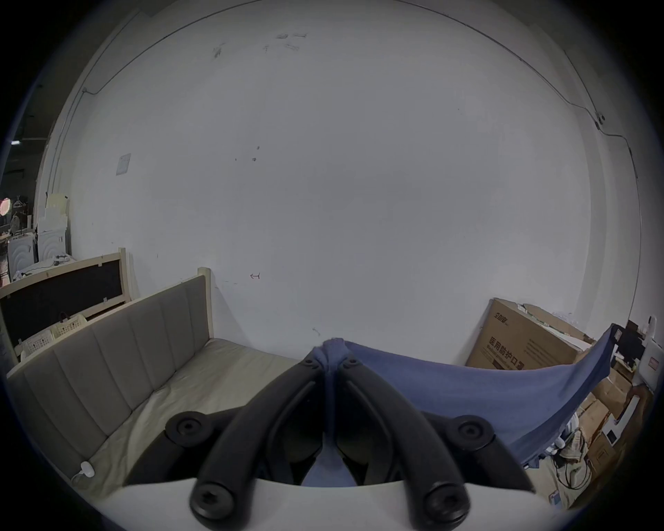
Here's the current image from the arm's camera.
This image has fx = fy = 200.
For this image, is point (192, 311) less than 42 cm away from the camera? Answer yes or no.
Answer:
no
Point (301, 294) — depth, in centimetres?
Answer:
approximately 91.9 cm
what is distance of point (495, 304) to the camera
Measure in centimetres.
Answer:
approximately 78.6 cm
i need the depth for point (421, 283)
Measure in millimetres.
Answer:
approximately 875 mm
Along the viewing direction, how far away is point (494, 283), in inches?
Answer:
approximately 33.5 in
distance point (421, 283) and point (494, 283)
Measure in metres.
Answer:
approximately 0.474 m
